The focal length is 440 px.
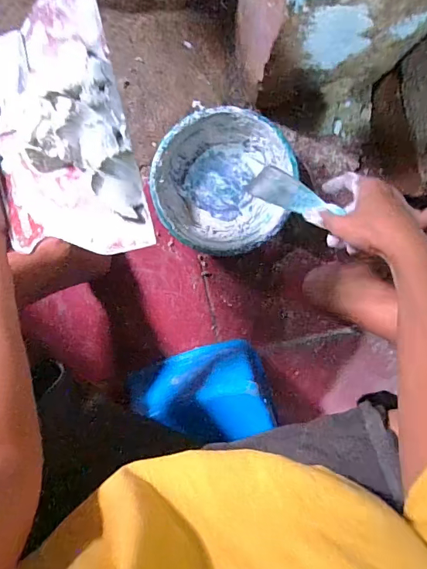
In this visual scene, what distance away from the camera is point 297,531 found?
286 mm

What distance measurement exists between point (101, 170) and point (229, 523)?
27.6cm

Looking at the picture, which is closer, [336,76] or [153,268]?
[336,76]

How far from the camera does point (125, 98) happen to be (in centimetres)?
65.0

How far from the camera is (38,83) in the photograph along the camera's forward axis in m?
0.347

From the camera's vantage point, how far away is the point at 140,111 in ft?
2.157

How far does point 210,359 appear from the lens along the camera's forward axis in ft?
2.079

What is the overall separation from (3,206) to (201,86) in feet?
1.329

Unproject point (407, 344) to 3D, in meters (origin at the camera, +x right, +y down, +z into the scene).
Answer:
(0.155, 0.048, 0.356)

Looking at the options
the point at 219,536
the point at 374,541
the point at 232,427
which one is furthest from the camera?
the point at 232,427

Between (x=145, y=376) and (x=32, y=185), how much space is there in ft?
1.262

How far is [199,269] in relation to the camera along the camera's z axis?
68.4cm

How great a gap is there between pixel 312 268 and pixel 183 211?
8.50 inches

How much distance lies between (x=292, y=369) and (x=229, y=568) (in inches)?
17.87

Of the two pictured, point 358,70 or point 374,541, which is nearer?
point 374,541

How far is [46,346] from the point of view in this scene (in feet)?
2.166

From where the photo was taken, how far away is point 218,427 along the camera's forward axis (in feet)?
1.707

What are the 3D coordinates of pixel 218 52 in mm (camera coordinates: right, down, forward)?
(7, -361, 671)

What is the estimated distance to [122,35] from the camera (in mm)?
652

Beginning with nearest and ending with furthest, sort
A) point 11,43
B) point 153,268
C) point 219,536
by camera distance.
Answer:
point 219,536 < point 11,43 < point 153,268

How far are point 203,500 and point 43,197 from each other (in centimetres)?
28.5

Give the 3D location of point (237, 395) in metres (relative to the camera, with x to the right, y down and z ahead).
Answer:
(0.028, 0.131, 0.522)

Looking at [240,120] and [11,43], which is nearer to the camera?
[11,43]
